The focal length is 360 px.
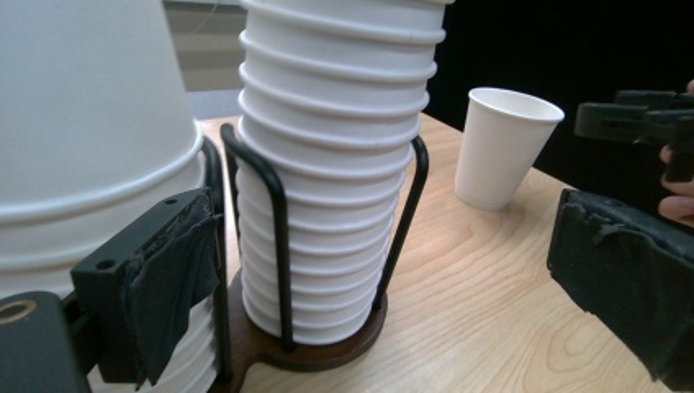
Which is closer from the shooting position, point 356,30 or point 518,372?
point 356,30

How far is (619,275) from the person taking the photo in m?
0.073

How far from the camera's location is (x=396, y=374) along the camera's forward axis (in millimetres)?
212

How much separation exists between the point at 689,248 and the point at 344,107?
10.2cm

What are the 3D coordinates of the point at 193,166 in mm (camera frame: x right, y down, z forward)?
(-53, -11, 123)

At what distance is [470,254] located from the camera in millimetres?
315

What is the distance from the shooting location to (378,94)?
0.133m

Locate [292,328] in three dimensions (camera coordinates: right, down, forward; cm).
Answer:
(-3.0, 7.3, 19.7)

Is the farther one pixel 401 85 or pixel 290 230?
pixel 290 230

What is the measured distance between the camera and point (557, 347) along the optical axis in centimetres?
24.1

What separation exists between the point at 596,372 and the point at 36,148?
0.997ft

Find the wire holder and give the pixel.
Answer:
[279,238]

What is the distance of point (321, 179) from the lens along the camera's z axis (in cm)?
14.9

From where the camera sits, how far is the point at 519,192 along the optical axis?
423 mm

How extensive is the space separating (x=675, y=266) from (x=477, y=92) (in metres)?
0.337

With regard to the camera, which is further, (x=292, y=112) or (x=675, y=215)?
(x=675, y=215)

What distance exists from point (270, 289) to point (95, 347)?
0.131m

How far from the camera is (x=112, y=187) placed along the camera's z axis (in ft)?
0.320
